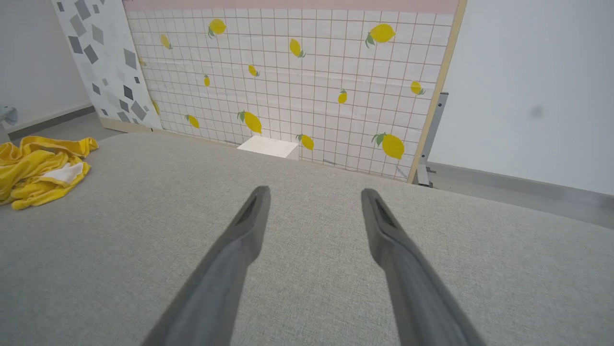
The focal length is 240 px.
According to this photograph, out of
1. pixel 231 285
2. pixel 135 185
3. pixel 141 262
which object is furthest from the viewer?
pixel 135 185

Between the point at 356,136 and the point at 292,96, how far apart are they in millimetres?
286

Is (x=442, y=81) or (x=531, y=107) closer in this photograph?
(x=442, y=81)

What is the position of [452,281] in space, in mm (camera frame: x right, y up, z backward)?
(147, -112, -238)

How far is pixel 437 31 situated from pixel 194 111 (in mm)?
1014

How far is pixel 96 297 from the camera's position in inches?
8.56

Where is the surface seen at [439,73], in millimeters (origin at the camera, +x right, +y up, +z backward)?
(393, 294, -702)

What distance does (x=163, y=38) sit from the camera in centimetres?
96.3

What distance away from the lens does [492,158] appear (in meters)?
0.930

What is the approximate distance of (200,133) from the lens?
116.6cm

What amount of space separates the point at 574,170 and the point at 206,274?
4.235 ft

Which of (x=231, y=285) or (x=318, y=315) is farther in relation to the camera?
(x=318, y=315)

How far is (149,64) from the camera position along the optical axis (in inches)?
41.56

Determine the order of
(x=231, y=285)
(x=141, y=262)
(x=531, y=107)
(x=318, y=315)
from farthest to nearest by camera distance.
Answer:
(x=531, y=107) → (x=141, y=262) → (x=318, y=315) → (x=231, y=285)

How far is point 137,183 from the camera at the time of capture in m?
0.366

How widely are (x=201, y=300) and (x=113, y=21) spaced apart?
1.436m

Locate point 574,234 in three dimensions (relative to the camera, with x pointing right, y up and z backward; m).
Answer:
(0.372, -0.087, -0.313)

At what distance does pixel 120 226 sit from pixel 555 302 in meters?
0.491

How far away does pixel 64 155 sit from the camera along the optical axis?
0.385 metres

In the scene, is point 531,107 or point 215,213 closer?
point 215,213

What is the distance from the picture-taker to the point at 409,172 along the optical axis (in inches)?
35.07

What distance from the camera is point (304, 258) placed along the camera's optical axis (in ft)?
0.843

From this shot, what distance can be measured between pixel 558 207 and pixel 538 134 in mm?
306
